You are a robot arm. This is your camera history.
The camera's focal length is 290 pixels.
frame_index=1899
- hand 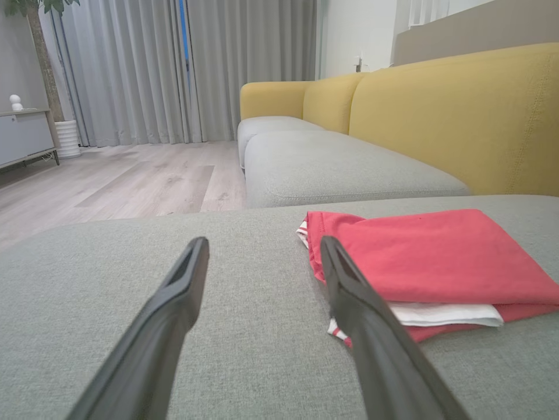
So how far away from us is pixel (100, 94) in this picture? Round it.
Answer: 3.3m
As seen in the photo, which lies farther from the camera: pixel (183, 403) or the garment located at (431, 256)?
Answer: the garment located at (431, 256)
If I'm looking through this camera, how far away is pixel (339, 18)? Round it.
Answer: 2.6m
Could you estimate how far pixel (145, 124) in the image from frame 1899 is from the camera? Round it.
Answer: 3.5m
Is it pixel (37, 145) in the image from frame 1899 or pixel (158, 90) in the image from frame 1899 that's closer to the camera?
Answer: pixel (37, 145) in the image from frame 1899
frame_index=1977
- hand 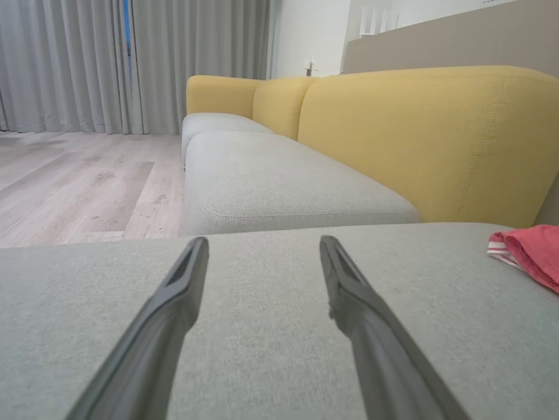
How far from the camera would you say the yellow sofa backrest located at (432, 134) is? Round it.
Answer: 0.7m
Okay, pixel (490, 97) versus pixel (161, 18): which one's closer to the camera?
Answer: pixel (490, 97)
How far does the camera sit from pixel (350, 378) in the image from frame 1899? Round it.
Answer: 0.2m
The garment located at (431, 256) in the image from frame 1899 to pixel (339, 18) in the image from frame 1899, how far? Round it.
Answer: 3.0m
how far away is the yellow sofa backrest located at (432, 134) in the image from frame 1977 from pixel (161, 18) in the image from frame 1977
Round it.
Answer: 3.3m
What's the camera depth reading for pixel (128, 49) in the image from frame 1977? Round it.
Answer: 3.0m
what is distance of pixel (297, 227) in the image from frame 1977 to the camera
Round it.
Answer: 0.6m
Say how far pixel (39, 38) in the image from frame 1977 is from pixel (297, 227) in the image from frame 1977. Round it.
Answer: 3.7m
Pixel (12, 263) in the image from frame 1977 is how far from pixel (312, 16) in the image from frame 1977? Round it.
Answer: 2.4m
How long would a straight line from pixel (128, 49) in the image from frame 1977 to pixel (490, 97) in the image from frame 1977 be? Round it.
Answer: 3.5m
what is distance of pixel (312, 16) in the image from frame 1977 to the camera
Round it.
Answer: 2.1m
